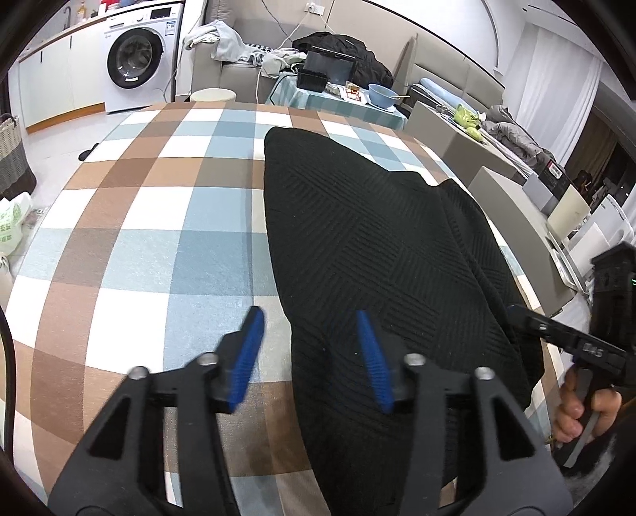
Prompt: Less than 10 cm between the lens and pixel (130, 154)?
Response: no

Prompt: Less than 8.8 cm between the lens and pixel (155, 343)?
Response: no

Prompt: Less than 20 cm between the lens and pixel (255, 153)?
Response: no

